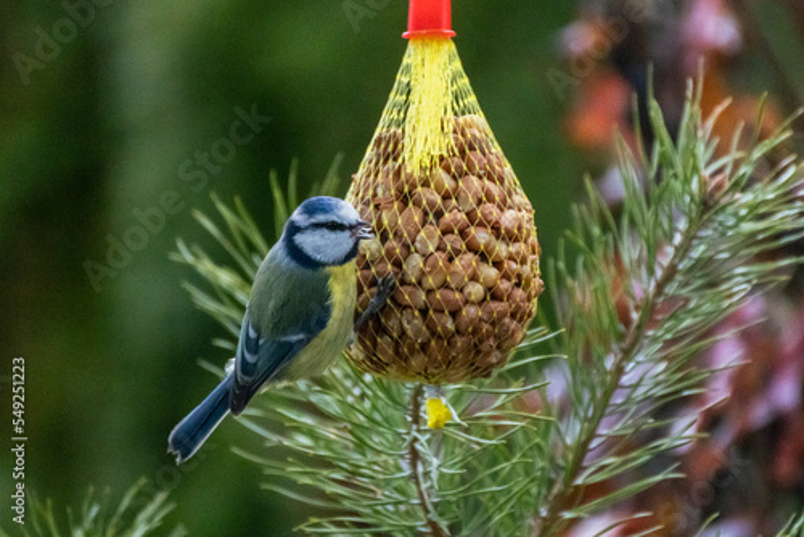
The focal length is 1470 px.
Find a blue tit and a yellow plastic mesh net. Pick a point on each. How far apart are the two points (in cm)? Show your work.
Blue tit: at (287, 315), depth ~ 60.3 cm
Yellow plastic mesh net: at (441, 232), depth ~ 53.6 cm
Offset in the image plane ~ 7.0 cm
Depth offset = 60.3 - 53.6 = 6.7 cm
Total distance = sqrt(offset in the image plane**2 + depth offset**2) = sqrt(7.0**2 + 6.7**2) = 9.7 cm
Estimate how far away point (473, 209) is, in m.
0.536
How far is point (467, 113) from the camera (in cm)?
57.2
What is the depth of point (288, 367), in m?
0.607
